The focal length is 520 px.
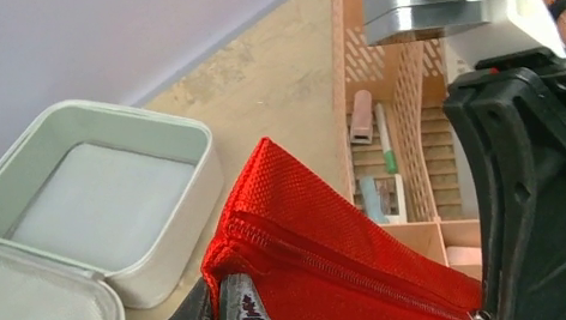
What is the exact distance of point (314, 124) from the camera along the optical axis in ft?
2.405

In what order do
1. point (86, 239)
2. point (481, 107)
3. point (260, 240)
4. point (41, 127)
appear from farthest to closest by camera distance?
point (41, 127)
point (86, 239)
point (481, 107)
point (260, 240)

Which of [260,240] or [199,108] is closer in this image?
[260,240]

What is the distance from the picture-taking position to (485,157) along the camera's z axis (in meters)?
0.229

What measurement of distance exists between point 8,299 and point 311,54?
1.841ft

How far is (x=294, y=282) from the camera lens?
0.155m

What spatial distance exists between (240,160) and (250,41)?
0.869ft

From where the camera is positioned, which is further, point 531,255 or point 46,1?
point 46,1

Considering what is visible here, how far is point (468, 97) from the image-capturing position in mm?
226

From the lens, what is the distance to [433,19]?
206 millimetres

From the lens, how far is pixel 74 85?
2.387 feet

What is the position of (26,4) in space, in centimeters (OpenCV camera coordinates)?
(-31.3, -19.0, 62.6)

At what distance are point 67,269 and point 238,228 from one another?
43.5cm

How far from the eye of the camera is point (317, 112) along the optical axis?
2.461ft

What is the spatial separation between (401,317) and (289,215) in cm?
6.8

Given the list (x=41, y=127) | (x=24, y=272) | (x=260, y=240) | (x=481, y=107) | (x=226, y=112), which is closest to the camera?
(x=260, y=240)

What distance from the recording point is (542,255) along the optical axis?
0.218 meters

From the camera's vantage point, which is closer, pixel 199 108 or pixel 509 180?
pixel 509 180

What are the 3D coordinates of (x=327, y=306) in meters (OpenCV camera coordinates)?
(0.014, 0.047, 0.163)

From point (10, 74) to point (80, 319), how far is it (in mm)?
348

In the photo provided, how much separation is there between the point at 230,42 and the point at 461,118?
2.270 feet

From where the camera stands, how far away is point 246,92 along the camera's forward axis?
791 mm

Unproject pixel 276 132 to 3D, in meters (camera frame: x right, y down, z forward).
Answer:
(-0.010, -0.037, 0.730)
